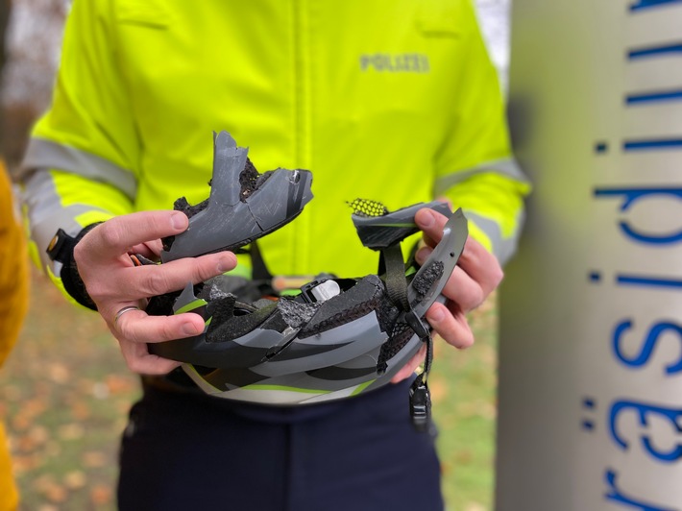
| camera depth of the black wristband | 95 cm |
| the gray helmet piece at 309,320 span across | 20 cm |
